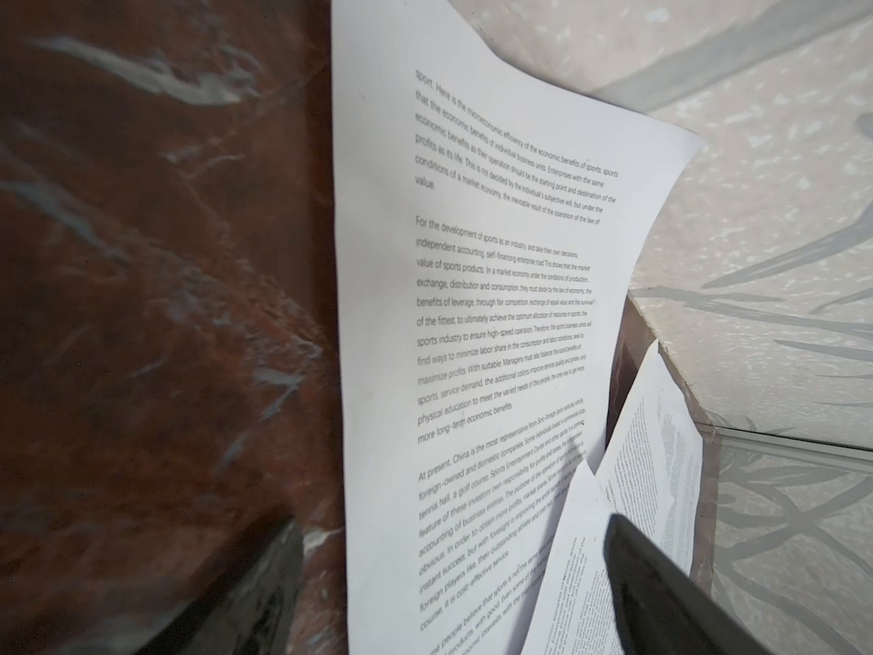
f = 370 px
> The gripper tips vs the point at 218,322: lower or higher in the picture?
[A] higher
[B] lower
[B] lower
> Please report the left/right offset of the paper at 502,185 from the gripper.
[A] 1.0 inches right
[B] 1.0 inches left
[A] 1.0 inches right
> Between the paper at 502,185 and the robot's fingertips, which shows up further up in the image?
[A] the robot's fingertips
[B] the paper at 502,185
[B] the paper at 502,185
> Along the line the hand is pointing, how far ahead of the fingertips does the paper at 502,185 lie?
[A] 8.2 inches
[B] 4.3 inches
[B] 4.3 inches
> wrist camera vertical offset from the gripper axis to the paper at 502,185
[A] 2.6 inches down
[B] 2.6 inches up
[B] 2.6 inches up
